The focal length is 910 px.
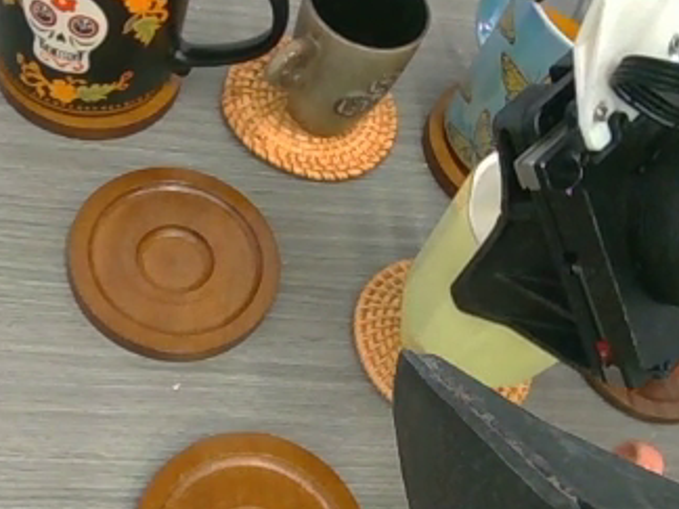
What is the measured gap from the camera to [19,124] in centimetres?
48.1

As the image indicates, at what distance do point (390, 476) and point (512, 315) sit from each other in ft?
0.417

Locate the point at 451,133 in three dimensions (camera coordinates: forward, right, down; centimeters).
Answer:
(54.3, 6.3, -7.1)

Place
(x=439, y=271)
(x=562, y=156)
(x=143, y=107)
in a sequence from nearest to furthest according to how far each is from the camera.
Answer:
(x=562, y=156) < (x=439, y=271) < (x=143, y=107)

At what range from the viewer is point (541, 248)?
32.2cm

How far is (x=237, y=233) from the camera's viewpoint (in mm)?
477

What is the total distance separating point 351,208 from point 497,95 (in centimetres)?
9.9

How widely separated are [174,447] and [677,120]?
0.860 feet

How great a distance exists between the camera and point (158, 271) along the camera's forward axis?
454 mm

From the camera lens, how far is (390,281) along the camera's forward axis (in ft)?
1.623

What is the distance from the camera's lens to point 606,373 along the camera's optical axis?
30.3cm

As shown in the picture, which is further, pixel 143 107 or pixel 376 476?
pixel 143 107

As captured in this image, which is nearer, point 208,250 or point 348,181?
point 208,250

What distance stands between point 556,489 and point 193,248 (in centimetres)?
39.1

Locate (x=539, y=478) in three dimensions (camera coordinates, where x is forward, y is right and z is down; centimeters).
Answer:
(9.3, 1.9, 2.2)

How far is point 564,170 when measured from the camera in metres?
0.262

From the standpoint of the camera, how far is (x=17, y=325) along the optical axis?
0.423m

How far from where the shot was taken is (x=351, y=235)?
511mm

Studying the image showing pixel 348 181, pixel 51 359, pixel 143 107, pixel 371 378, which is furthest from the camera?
pixel 348 181

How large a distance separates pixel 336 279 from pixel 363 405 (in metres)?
0.071

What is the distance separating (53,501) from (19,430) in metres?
0.037

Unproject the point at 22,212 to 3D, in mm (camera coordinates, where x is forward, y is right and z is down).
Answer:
(454, -166, -22)
